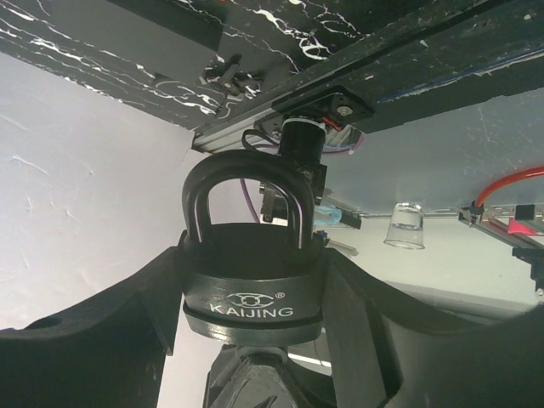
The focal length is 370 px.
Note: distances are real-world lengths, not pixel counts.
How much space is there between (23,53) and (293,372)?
57.7cm

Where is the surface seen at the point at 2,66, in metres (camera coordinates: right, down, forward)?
(-0.435, -0.222, 0.575)

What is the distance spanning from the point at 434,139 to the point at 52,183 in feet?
2.014

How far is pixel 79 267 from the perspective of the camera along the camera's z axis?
2.092ft

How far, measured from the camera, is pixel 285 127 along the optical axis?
524 mm

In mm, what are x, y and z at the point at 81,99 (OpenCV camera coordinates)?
(-340, -185, 640)

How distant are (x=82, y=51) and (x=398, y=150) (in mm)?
472

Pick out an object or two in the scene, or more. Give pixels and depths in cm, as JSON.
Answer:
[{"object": "padlock", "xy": [252, 310], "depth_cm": 13.2}]

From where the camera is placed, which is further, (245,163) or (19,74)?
(19,74)

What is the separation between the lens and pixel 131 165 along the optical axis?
0.695m

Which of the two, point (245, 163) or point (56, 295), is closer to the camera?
point (245, 163)

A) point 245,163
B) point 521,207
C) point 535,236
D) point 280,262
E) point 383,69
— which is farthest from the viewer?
point 535,236

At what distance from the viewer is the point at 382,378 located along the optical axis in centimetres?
7.6

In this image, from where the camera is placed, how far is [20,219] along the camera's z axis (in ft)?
1.937

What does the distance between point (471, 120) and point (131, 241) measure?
586mm

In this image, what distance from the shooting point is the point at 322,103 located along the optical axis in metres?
0.475

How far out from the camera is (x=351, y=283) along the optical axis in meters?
0.102

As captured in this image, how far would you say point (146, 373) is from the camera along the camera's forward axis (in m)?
0.093
